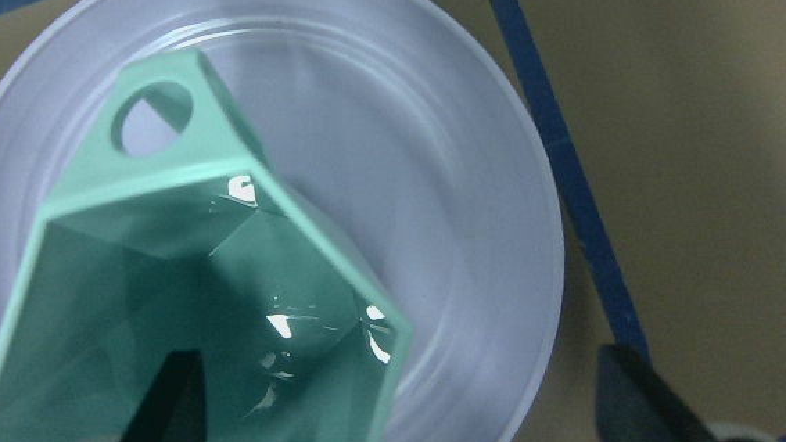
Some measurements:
The forward offset of the plate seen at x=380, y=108 from the gripper's fingertips along the gripper's axis is seven centimetres.
Relative to where the gripper currently aims, the plate lies zero centimetres to the left and six centimetres up.
